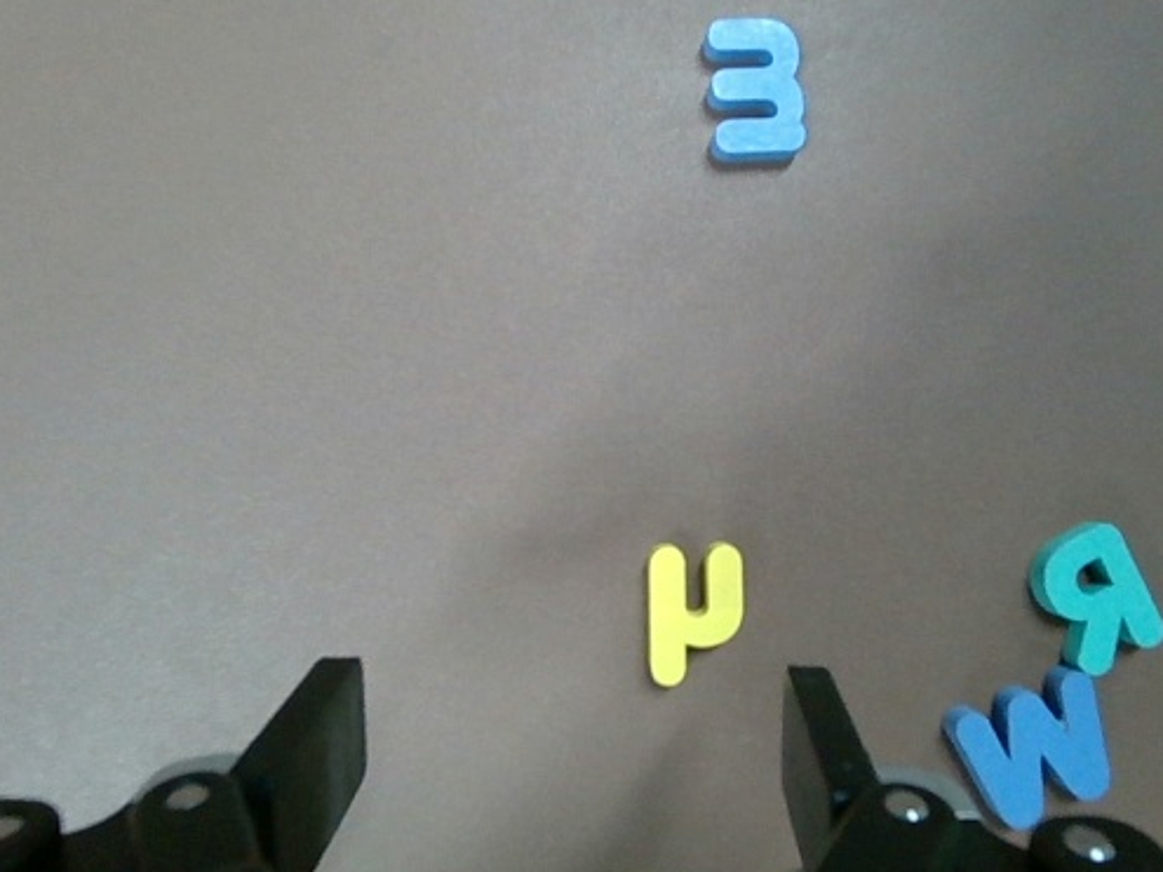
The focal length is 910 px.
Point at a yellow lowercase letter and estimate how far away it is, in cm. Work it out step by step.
Pixel: (668, 624)
Edge pixels: (647, 614), (743, 614)
Span in pixels = 743 - 647 = 96 px
Real span: about 2.4 cm
Distance = focal length * real span / span in pixels = 910 * 2.4 / 96 = 22.8 cm
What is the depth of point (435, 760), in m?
0.224
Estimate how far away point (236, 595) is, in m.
0.224
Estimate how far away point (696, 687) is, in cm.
23.0
